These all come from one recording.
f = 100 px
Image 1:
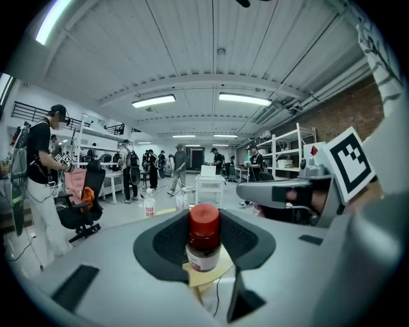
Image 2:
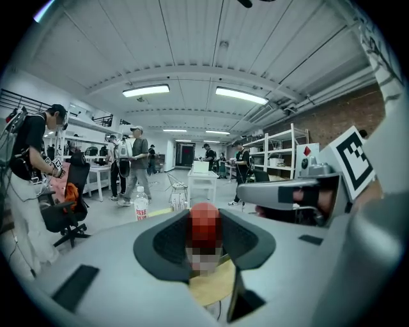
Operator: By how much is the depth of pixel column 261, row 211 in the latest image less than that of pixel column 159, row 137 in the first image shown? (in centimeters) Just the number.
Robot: 467
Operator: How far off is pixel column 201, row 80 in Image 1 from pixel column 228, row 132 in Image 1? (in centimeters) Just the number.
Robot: 344
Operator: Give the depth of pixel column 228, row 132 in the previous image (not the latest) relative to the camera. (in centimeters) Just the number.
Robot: 471
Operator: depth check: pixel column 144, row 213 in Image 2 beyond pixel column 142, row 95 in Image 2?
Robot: No
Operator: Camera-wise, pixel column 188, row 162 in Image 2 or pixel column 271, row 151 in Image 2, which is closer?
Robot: pixel column 271, row 151 in Image 2
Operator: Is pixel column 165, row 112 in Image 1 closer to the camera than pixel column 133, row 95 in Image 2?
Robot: No
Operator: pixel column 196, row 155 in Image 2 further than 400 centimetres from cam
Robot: Yes
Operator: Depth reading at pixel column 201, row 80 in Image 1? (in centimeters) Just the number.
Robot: 153
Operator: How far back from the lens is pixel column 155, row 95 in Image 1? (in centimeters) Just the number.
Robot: 208
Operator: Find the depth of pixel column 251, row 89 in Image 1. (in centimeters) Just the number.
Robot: 183
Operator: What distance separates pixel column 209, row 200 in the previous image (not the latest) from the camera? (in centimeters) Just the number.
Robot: 262
